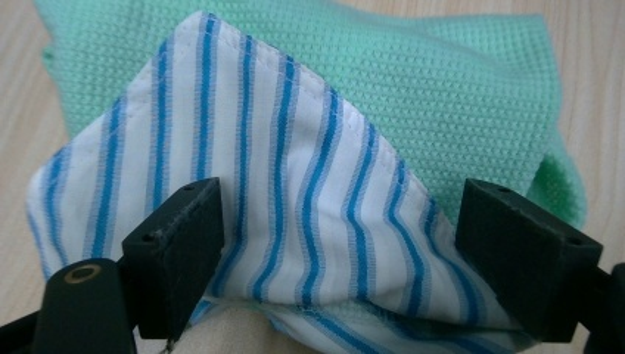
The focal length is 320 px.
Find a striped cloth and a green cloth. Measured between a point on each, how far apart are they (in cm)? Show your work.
Striped cloth: pixel (341, 261), depth ≈ 9.1 cm
Green cloth: pixel (448, 78), depth ≈ 11.4 cm
Gap across the image ≈ 7.2 cm
Depth gap = 11.4 - 9.1 = 2.3 cm
Total distance = √(gap across the image² + depth gap²) = √(7.2² + 2.3²) = 7.6 cm
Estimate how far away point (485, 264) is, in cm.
8.2
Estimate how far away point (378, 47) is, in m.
0.118
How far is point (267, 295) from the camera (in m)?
0.090
